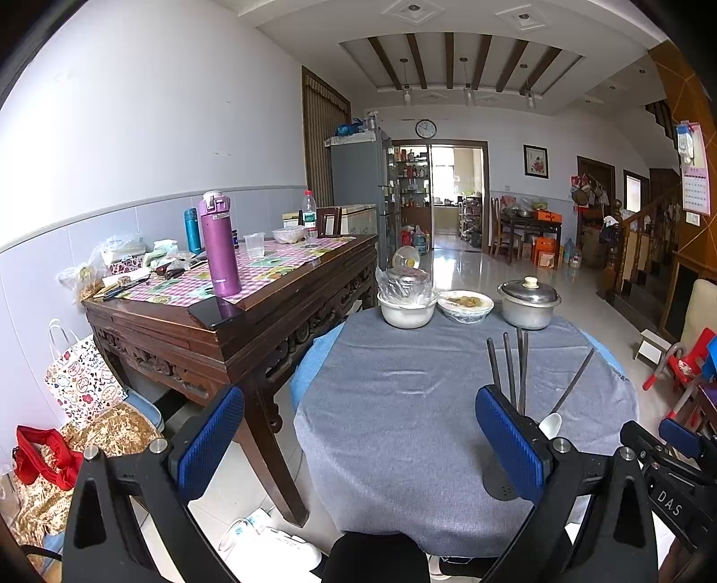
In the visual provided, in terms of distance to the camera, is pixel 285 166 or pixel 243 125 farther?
pixel 285 166

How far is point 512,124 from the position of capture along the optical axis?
3.44 meters

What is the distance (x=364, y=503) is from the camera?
1.028 ft

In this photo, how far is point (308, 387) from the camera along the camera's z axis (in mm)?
563

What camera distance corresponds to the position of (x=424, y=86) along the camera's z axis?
3.02 m

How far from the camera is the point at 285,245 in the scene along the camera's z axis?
1070mm

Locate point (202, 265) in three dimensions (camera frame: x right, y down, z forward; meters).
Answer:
(-0.539, -0.146, 0.836)

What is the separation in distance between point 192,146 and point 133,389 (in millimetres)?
1349

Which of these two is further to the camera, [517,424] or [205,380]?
[205,380]

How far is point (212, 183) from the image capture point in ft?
4.61

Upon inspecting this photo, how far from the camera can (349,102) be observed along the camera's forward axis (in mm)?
3501

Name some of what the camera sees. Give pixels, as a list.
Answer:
- holder (504,487)

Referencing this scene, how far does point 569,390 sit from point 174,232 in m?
1.62

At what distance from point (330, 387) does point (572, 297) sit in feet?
10.40

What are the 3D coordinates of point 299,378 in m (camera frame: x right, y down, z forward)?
(-0.131, 0.158, 0.588)

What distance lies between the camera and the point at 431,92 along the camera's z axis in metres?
3.20

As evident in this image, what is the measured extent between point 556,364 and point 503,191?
4588 millimetres
